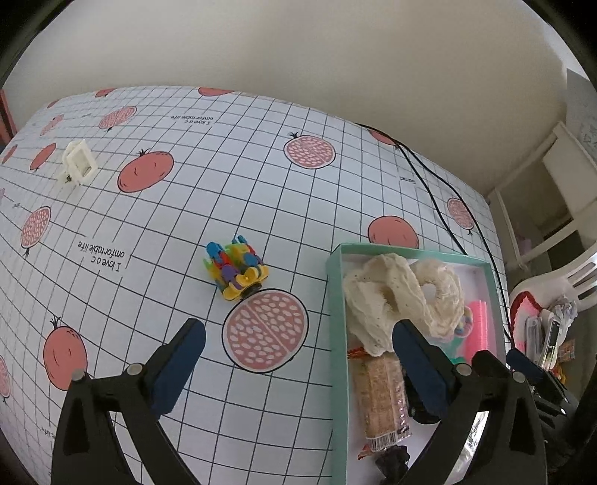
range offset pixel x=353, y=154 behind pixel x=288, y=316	104 mm
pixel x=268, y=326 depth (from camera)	172 mm
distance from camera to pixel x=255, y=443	130 mm
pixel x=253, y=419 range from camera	139 mm
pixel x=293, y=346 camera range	170 mm
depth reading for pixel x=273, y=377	157 mm
